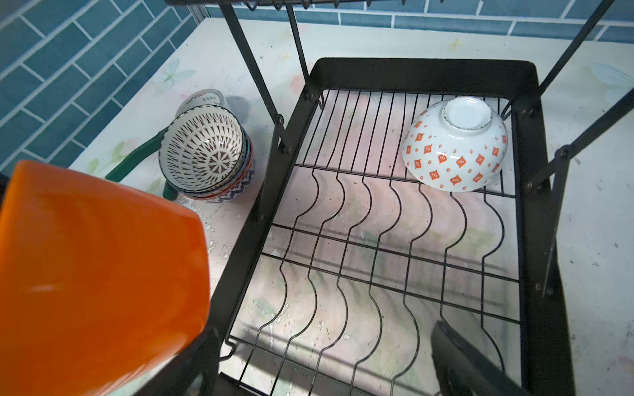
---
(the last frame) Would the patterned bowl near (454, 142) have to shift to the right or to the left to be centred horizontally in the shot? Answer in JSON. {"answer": "left"}
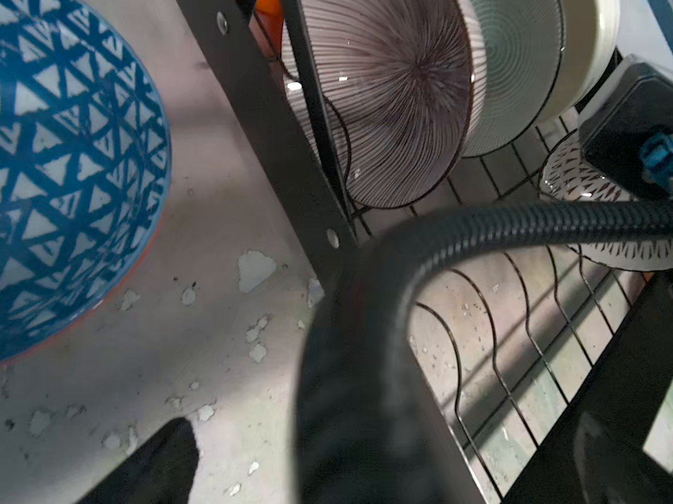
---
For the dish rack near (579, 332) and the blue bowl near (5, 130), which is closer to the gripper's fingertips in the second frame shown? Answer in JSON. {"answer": "blue bowl"}
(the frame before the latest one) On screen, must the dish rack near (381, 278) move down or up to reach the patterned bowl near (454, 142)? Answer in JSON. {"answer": "up"}
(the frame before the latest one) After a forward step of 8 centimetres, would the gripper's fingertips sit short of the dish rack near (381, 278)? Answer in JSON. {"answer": true}
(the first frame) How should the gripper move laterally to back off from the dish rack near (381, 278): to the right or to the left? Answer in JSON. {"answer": "left"}
